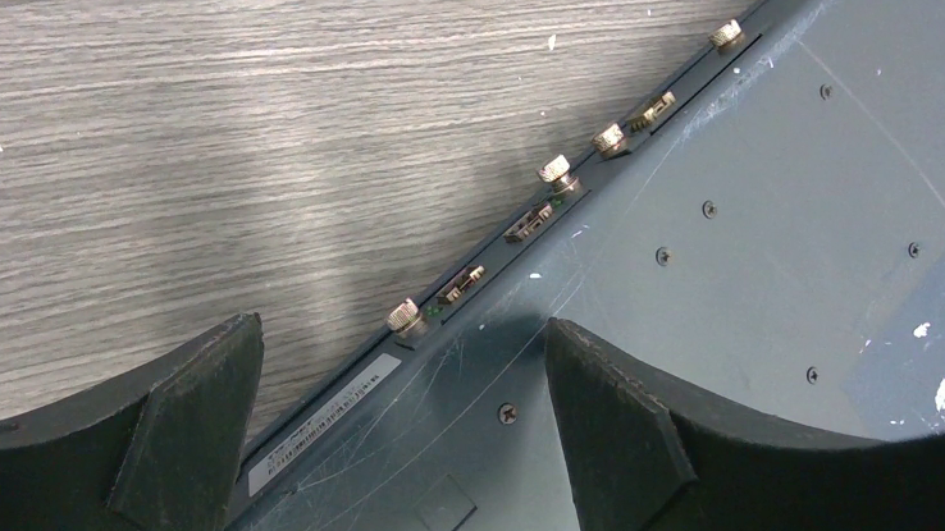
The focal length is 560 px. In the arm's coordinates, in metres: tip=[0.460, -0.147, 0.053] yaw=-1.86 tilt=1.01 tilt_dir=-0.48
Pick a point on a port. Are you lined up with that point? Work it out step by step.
Port: pixel (465, 279)
Going straight down, the gripper lands at: (393, 329)
Error right in the picture ≈ 0.022 m
Error up in the picture ≈ 0.015 m
Picture right, in the arm's axes = (cos(yaw), sin(yaw)) = (cos(-1.86), sin(-1.86)) = (-0.285, -0.958)
Picture up, in the arm's axes = (-sin(yaw), cos(yaw)) = (0.958, -0.285)
Move = error right × picture right + error up × picture up = 0.022 × (-0.285, -0.958) + 0.015 × (0.958, -0.285) = (0.008, -0.025) m
Target = tip + move = (0.460, -0.147) + (0.008, -0.025) = (0.468, -0.172) m
Length of the move = √(0.008² + (-0.025)²) = 0.026 m
Lined up (within 0.02 m)? 0.026 ≥ 0.02, so no
